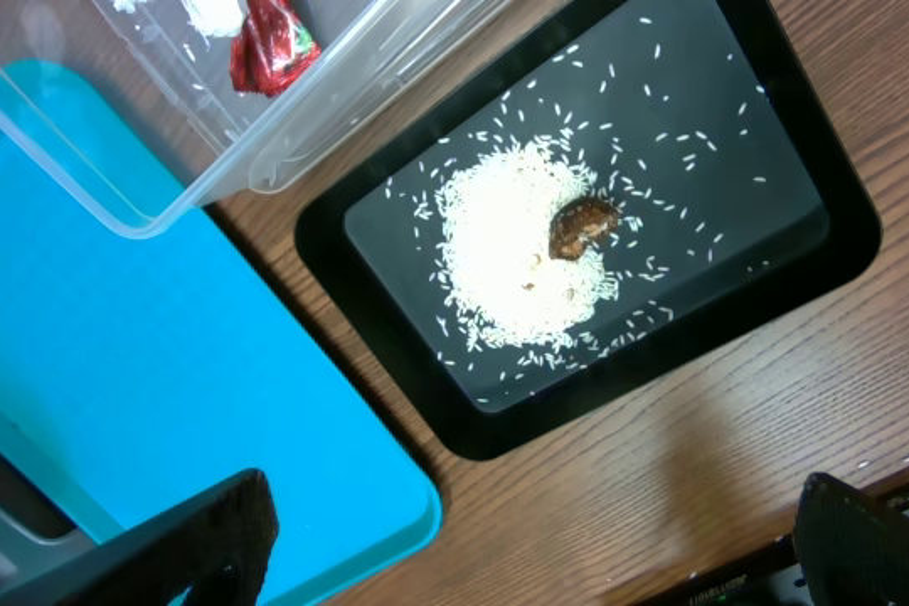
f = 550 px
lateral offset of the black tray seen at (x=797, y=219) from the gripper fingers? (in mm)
145 mm to the right
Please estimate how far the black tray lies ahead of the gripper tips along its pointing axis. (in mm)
Around 222 mm
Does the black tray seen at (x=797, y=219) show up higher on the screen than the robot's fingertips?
Yes
